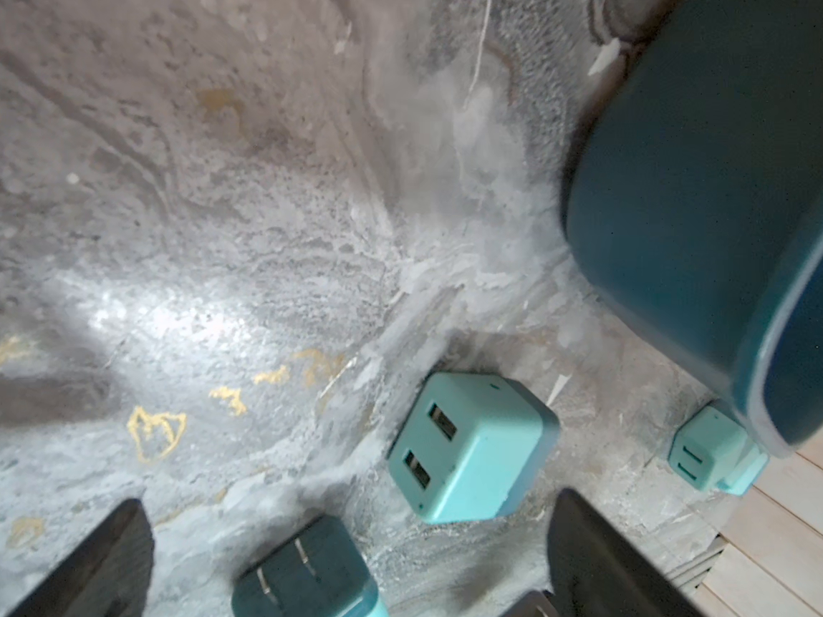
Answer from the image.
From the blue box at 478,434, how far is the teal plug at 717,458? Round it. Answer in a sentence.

They're about 26 centimetres apart.

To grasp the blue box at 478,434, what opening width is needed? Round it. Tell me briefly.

Approximately 5 centimetres.

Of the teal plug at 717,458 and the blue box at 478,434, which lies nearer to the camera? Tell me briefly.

The blue box, by the look of it.

